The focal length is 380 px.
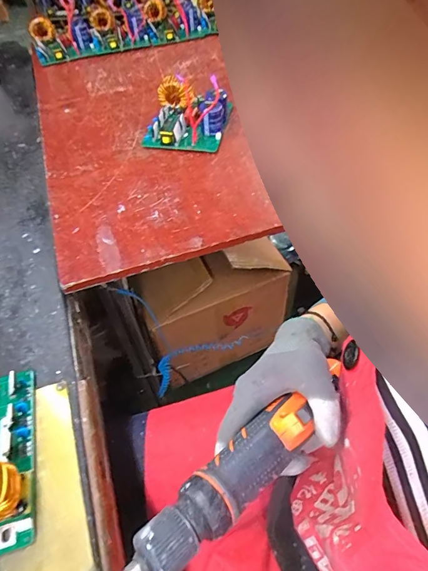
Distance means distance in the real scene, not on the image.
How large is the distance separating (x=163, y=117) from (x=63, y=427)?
1.575 feet

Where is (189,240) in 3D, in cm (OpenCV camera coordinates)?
(-3.0, -5.5, 46.8)

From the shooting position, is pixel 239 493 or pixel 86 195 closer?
pixel 239 493

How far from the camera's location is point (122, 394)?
1.159 m

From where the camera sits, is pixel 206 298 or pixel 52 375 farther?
pixel 206 298

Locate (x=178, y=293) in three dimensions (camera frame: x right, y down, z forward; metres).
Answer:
(-0.070, 0.016, 0.755)

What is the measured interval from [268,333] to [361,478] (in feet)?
2.538

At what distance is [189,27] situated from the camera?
88.3 cm

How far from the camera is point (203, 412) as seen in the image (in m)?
0.470

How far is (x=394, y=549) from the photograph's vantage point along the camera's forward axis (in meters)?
0.203

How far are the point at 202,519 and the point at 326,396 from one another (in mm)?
122

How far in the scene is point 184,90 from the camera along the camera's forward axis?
0.622 m

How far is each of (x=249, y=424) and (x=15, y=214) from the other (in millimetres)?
434

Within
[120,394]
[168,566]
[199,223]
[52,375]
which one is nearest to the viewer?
[168,566]

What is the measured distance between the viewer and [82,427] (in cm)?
35.1

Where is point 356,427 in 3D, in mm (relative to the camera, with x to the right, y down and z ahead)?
(101, 101, 270)

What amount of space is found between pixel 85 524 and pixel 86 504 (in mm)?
14

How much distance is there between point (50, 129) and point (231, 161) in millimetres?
325

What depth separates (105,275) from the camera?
0.440m

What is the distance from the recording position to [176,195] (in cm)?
52.2

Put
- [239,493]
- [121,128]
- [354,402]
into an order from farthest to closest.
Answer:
[121,128] > [354,402] > [239,493]

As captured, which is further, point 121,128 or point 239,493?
point 121,128

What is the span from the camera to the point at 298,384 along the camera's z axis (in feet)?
0.983
